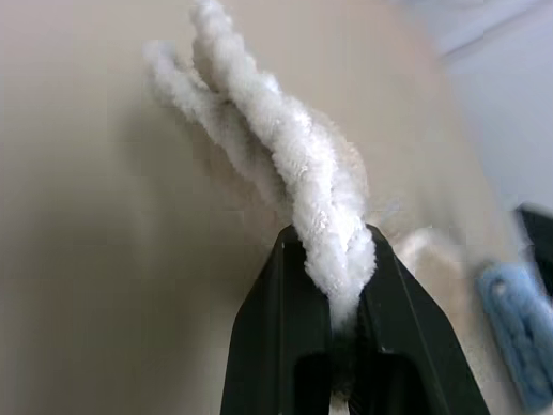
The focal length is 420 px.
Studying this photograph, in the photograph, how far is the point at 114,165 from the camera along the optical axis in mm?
139

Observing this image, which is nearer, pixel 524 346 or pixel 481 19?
pixel 524 346

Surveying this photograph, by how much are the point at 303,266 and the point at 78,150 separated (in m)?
0.097

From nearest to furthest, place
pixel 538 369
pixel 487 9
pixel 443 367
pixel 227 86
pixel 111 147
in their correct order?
1. pixel 443 367
2. pixel 227 86
3. pixel 111 147
4. pixel 538 369
5. pixel 487 9

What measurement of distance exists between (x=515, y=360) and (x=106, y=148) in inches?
15.72

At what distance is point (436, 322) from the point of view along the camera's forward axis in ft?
0.210

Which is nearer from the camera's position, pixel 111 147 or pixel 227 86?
pixel 227 86

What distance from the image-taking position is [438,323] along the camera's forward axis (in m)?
0.064

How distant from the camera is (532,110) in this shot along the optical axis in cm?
78.5

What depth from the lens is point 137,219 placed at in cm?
13.6

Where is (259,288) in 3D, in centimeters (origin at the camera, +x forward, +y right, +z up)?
(6.7, -0.3, -1.3)

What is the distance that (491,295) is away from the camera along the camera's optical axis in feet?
1.301

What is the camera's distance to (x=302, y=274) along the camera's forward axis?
0.218 feet

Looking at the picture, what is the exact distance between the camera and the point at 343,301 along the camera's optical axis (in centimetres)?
6.5

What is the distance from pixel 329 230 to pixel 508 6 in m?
0.914

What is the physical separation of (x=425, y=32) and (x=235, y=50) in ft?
2.788

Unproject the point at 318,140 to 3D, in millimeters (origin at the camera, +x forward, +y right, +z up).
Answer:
(75, 7, 12)

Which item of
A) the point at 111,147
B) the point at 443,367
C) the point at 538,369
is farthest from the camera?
the point at 538,369

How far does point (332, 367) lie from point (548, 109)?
90.2 centimetres

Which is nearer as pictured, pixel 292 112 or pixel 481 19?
pixel 292 112

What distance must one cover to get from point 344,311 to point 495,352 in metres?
0.387

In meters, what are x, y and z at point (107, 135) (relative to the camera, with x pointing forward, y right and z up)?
(0.142, -0.057, 0.025)

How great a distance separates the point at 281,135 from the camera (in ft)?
0.243
